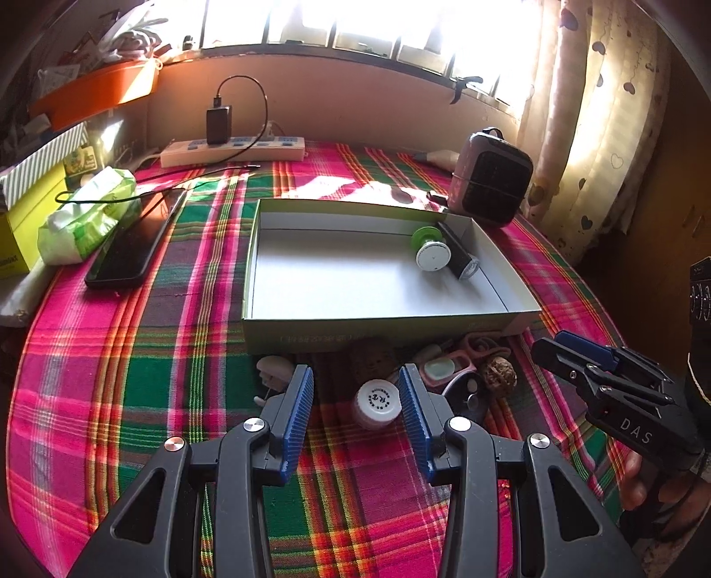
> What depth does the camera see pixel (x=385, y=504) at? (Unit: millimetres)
120
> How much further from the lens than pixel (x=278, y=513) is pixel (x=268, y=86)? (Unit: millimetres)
302
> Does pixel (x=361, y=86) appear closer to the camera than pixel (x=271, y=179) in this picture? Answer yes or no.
No
